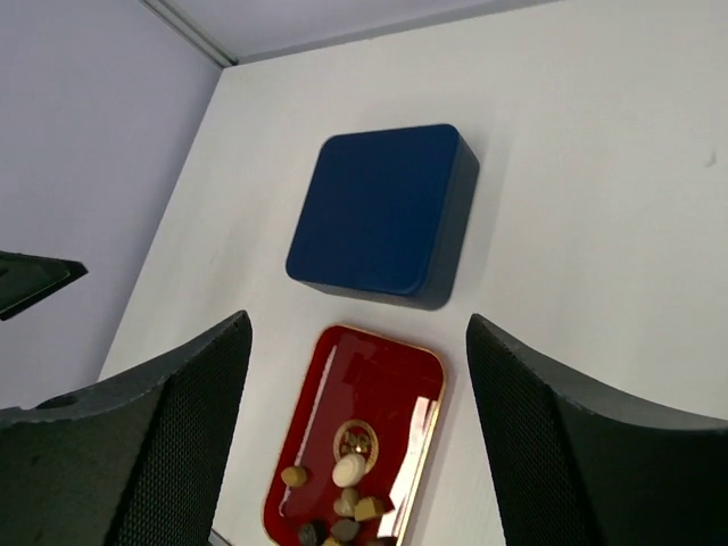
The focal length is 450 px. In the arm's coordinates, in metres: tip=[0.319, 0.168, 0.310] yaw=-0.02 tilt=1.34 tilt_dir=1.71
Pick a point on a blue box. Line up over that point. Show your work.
Blue box: at (382, 222)
Spot straight below the gripper: (550, 412)
Error right in the image ≈ -0.120 m
Error up in the image ≈ 0.185 m
Image right, in the arm's axes = (cos(yaw), sin(yaw)) = (cos(-0.02), sin(-0.02)) = (1.000, -0.020)
Image up, in the arm's axes = (-sin(yaw), cos(yaw)) = (0.020, 1.000)
Move = error right · image right + error up · image up = -0.120 · (1.000, -0.020) + 0.185 · (0.020, 1.000) = (-0.116, 0.187) m
Goal = tip + move = (0.319, 0.168) + (-0.116, 0.187) = (0.203, 0.355) m
Length of the move = √((-0.116)² + 0.187²) = 0.220 m
Lined up before moving (within 0.02 m)? 0.220 ≥ 0.02, so no
